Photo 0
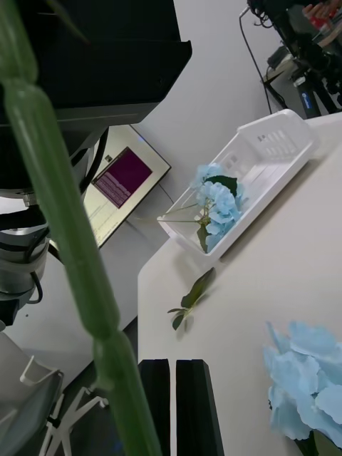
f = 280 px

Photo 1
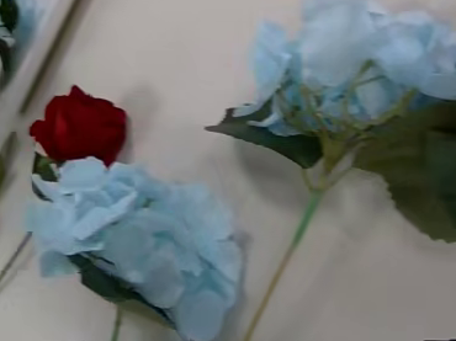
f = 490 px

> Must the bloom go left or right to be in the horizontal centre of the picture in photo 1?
right
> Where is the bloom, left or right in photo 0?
right
